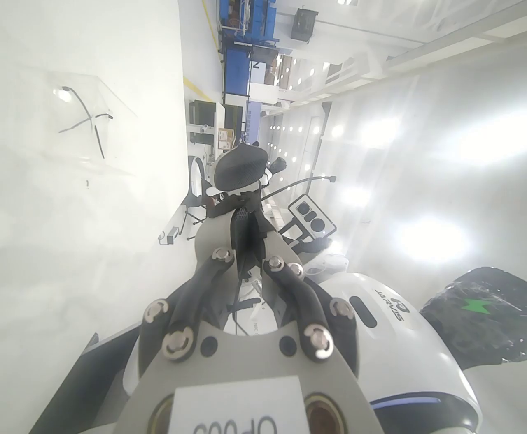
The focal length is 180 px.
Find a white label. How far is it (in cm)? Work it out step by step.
Location: (236, 404)
Opposite edges: (171, 405), (304, 405)
Size in pixels = 304 - 171 = 133 px
Physical size: about 3.4 cm
Depth = focal length * physical size / size in pixels = 180 * 3.4 / 133 = 4.6 cm
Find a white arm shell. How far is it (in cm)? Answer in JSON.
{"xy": [411, 349], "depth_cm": 32.1}
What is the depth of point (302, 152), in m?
6.633
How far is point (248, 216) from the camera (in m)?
0.128
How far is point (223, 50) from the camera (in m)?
4.397
